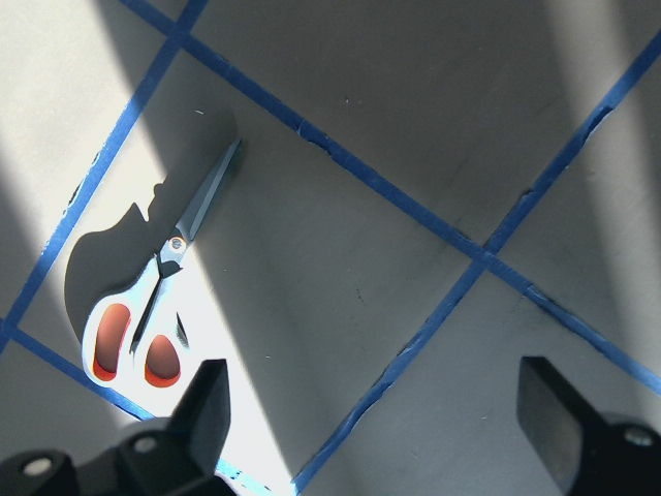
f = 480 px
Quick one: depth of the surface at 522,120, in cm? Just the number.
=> 29
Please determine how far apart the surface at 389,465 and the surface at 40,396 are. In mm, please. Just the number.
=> 255
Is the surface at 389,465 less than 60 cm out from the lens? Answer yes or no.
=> yes
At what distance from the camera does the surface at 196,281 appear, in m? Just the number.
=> 0.32
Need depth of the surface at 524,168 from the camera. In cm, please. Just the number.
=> 30
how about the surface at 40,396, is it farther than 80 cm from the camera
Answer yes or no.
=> no
